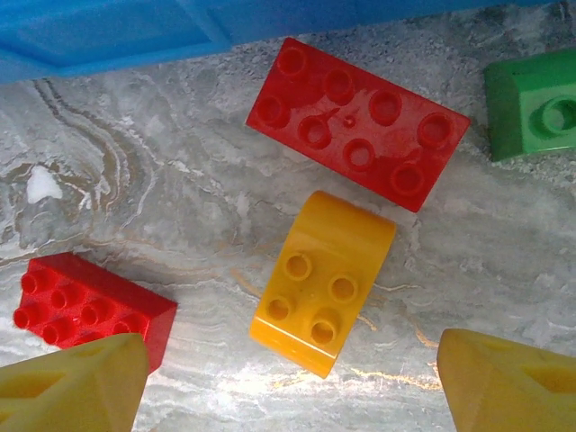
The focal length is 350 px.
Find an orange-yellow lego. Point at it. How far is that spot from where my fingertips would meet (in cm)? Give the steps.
Where the fingertips would meet: at (293, 349), depth: about 9.3 cm
Orange-yellow lego: at (324, 283), depth: about 11.5 cm
Ahead = object depth - fingertip depth = 11.5 - 9.3 = 2.2 cm
Right of the fingertips: about 1.0 cm
Down from the fingertips: about -1.3 cm
Total distance = sqrt(ahead^2 + right^2 + down^2) = sqrt(2.2^2 + 1.0^2 + (-1.3)^2) = 2.7 cm
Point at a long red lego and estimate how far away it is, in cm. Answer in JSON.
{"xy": [358, 121], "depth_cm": 10.9}
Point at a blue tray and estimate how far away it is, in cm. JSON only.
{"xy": [135, 36], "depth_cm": 10.8}
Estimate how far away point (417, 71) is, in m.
0.121
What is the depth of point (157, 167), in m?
0.151
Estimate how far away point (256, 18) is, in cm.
9.8
